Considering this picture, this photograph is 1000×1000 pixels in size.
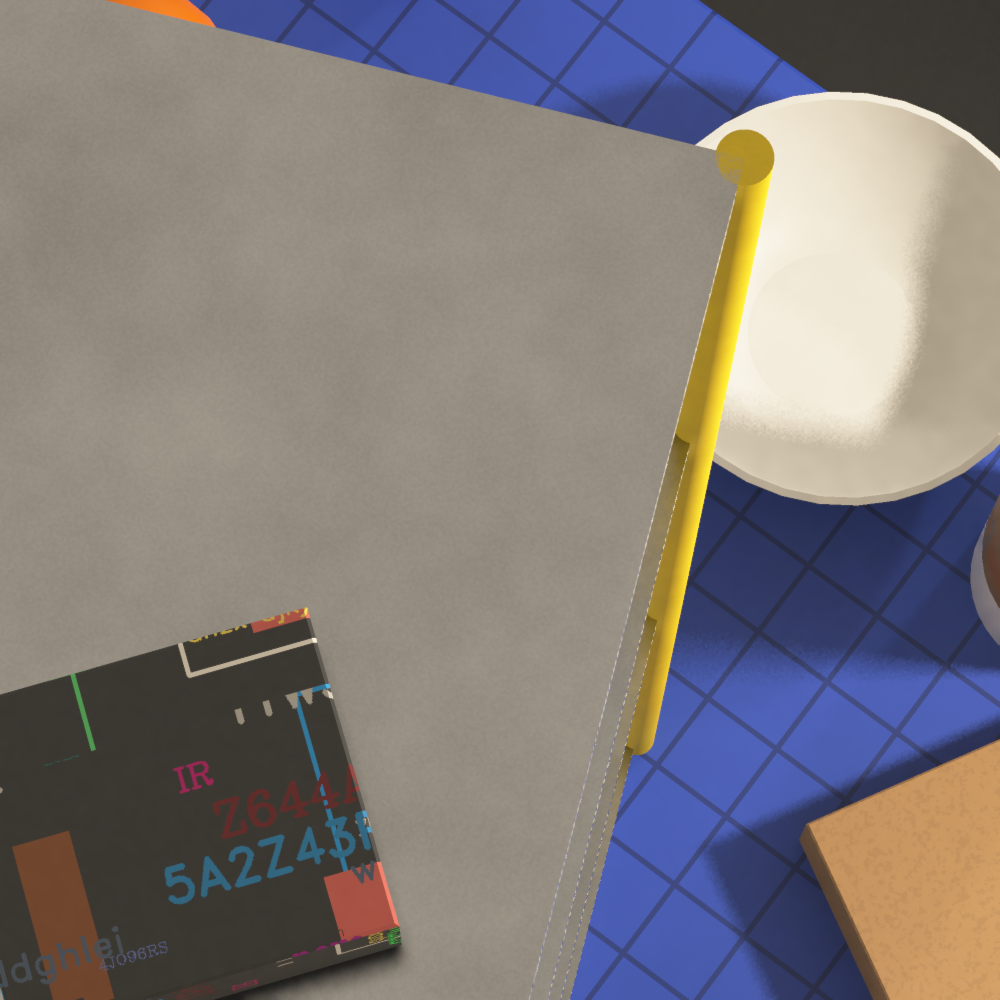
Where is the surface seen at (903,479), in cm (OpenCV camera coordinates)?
(15.3, -0.8, 161.5)

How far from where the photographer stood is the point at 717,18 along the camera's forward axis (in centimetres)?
169.5

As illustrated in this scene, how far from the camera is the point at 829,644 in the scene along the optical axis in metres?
1.633

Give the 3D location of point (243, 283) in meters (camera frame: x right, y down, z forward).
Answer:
(-0.057, -0.048, 0.947)

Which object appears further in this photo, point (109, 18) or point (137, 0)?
point (137, 0)

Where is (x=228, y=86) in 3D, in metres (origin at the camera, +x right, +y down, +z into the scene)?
(-0.061, -0.093, 0.959)

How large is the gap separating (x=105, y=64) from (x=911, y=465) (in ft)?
2.342

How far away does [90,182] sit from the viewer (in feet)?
3.126

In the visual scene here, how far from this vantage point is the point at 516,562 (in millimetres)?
932

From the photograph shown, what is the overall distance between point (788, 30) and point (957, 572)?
0.838m

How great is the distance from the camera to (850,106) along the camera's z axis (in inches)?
64.23

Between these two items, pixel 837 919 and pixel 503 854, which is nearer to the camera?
pixel 503 854

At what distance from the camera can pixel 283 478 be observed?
3.072 ft

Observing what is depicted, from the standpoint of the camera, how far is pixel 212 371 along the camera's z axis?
0.942 m

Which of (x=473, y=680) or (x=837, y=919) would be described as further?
(x=837, y=919)

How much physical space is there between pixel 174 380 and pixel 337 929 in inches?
5.33

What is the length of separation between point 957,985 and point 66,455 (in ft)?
2.315

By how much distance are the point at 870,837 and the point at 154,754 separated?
0.720 m

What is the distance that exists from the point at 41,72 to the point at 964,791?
28.00 inches

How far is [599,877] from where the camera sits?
1.599m

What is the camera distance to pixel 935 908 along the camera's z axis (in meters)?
1.571
